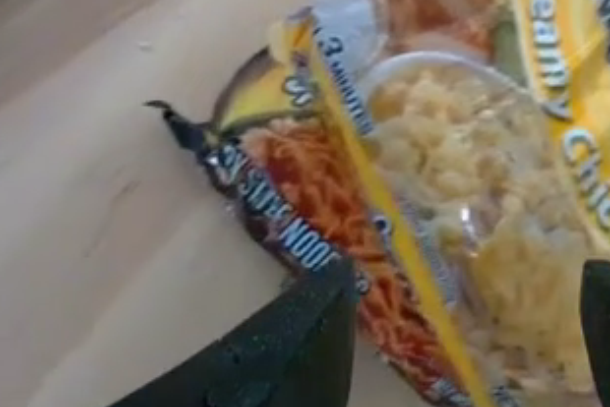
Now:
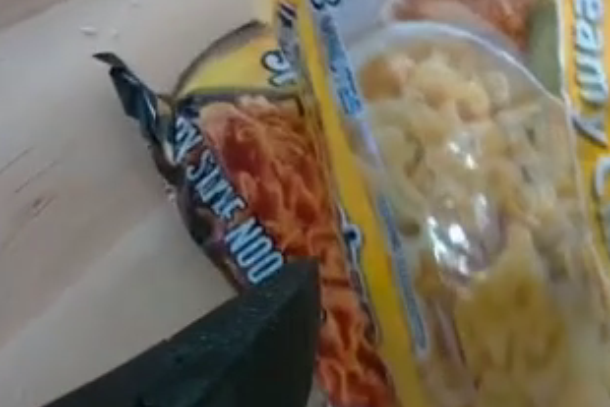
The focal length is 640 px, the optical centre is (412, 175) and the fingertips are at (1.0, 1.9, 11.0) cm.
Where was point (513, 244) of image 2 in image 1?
[509, 213]
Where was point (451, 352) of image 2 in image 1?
[473, 301]
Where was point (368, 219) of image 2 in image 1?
[393, 210]
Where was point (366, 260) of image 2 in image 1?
[397, 241]
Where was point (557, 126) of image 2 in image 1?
[530, 113]
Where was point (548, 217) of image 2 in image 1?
[533, 187]
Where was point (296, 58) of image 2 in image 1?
[314, 91]
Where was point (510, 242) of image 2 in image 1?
[506, 212]
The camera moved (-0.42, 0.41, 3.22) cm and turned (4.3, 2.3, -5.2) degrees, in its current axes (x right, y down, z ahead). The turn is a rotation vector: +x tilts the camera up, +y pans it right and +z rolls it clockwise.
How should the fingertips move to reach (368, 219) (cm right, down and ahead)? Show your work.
Match in image 1: (393, 210)
Lens distortion: too large to triangulate
Estimated depth ~ 10.2 cm
Right of the camera = (x - centre x) * depth / focal length = (368 - 412) * 10.2 / 640 = -0.7 cm
Down from the camera = (y - centre y) * depth / focal length = (219 - 175) * 10.2 / 640 = 0.7 cm
From the fingertips = (right, down, depth) - fingertips = (-0.7, 0.7, 10.2) - (1.0, 1.9, 11.0) = (-1.7, -1.2, -0.8) cm
Is that point where the fingertips would close? maybe
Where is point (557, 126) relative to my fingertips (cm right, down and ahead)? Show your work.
Match in image 1: (530, 113)
Lens distortion: small
Corrected for the turn = (530, 113) rotated by (-4.3, -2.3, 5.2) degrees = (506, 171)
Parallax in x = 506 - 557 = -51 px
Pixels from centre = 506 - 412 = 94 px
Depth = (focal length * move right - pixels from centre * move ahead) / parallax = (640 * (-0.42) - 94 * 3.22) / (-51) = (-268.8 - 302.68) / (-51) = -571.48 / (-51) = 11.2 cm
Right of the camera = (x - centre x) * depth / focal length = (557 - 412) * 11.2 / 640 = 2.5 cm
Down from the camera = (y - centre y) * depth / focal length = (126 - 175) * 11.2 / 640 = -0.9 cm
From the fingertips = (right, down, depth) - fingertips = (2.5, -0.9, 11.2) - (1.0, 1.9, 11.0) = (1.5, -2.8, 0.2) cm
Is that point where the fingertips would close? no
